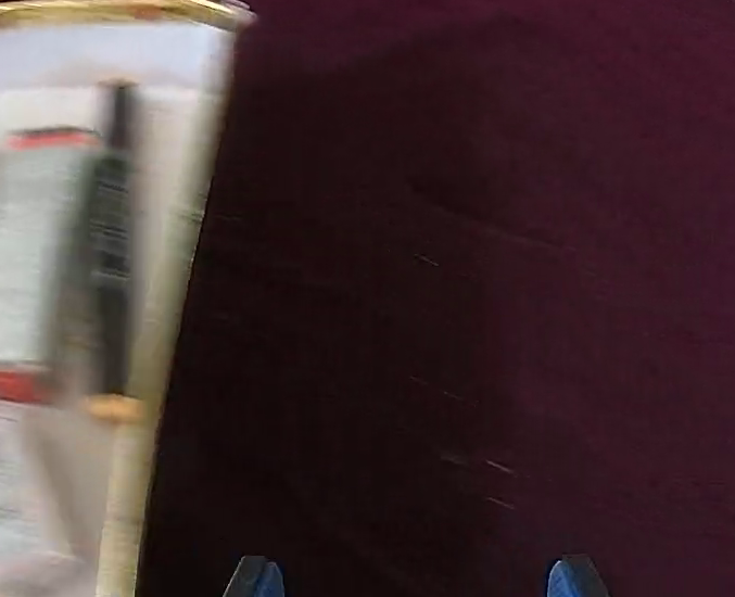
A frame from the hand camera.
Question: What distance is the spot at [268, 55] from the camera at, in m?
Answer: 0.285

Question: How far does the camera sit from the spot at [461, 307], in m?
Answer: 0.231

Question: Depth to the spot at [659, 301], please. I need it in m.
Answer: 0.244

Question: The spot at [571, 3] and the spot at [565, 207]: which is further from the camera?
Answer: spot at [571, 3]

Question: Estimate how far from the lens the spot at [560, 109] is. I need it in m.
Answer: 0.291

